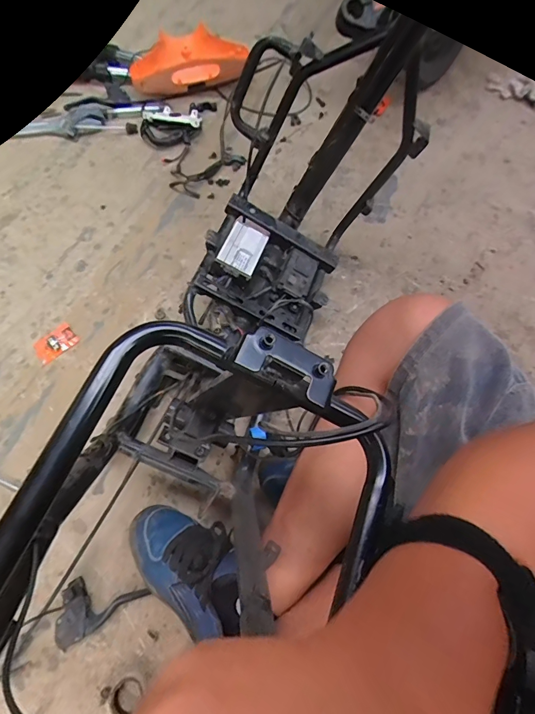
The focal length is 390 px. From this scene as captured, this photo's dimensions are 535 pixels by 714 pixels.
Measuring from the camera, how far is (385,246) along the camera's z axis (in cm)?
87.0

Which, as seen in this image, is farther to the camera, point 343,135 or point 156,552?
point 343,135

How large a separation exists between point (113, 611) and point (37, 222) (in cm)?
76.2

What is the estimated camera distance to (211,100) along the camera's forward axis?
97.5 centimetres

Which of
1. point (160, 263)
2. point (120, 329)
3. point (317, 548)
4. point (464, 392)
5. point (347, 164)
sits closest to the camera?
point (464, 392)

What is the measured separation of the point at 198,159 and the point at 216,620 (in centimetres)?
89.4

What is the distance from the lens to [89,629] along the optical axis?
1.797ft

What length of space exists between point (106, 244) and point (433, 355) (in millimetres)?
712

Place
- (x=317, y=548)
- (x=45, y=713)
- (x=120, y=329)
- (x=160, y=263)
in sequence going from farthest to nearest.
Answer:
(x=160, y=263) > (x=120, y=329) > (x=45, y=713) > (x=317, y=548)

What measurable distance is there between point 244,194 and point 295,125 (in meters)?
0.40

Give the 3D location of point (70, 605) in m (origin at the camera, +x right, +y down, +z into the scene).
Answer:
(-0.273, 0.346, 0.546)

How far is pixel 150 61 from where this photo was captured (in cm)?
96.9

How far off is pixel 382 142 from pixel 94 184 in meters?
0.68

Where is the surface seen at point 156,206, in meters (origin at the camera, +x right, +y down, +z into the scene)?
(-0.248, -0.336, 0.875)

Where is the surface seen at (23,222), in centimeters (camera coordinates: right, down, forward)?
(-52.3, -28.9, 84.1)

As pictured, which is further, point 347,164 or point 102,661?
point 347,164

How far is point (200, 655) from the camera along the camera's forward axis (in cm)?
13.8

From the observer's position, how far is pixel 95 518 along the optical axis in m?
0.62

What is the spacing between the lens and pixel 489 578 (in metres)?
0.17

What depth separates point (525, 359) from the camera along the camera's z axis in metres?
0.78

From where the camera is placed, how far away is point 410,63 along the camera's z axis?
533 millimetres

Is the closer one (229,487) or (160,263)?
(229,487)

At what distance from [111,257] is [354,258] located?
514 millimetres
